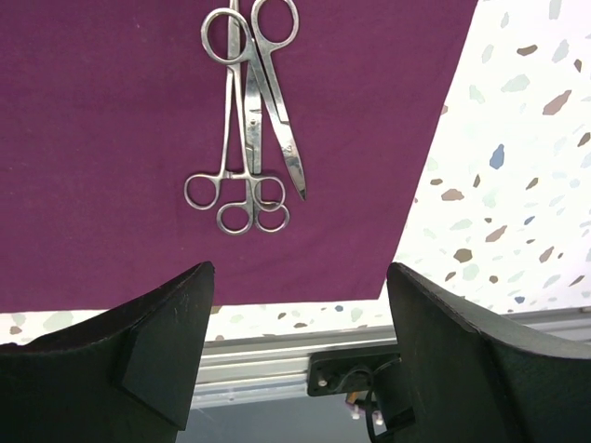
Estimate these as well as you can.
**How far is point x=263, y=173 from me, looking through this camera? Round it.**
26 cm

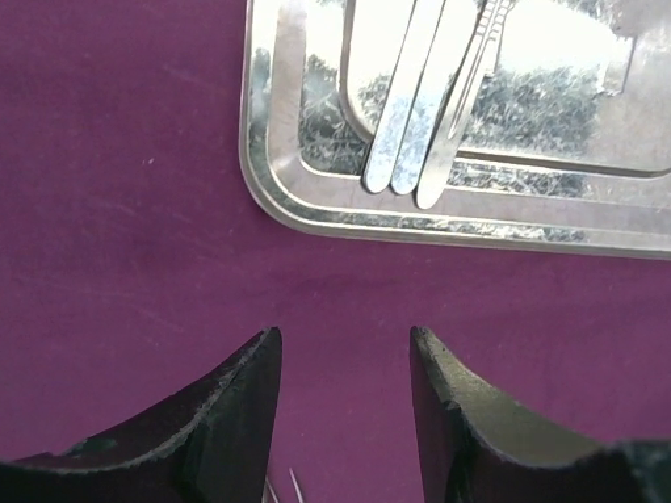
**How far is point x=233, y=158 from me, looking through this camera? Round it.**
20 cm

